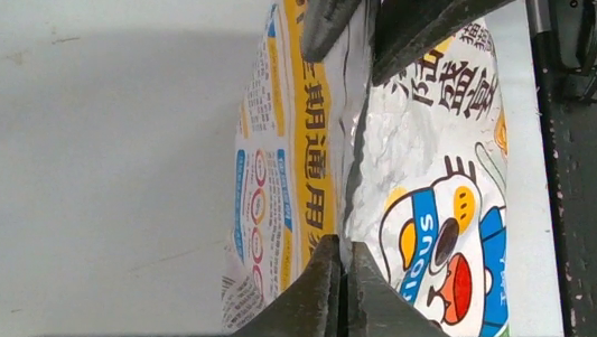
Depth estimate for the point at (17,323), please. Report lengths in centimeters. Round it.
45 centimeters
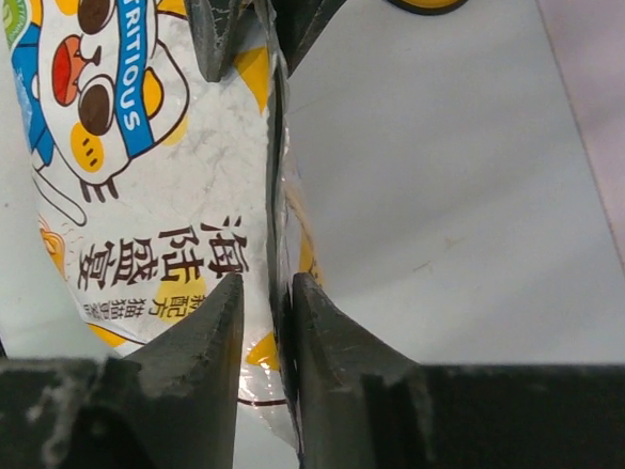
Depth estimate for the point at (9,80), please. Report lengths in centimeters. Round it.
34 centimeters
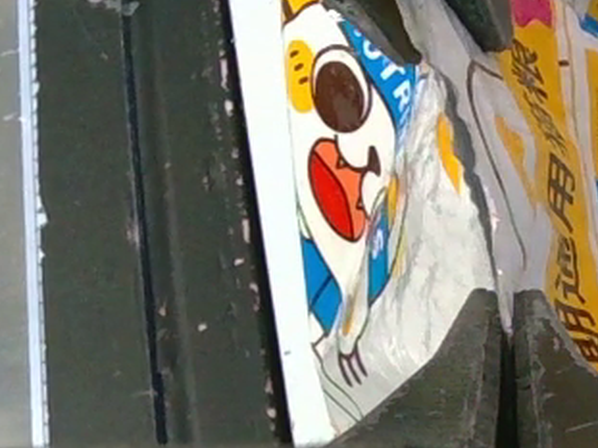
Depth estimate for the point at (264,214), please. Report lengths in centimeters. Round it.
47 centimeters
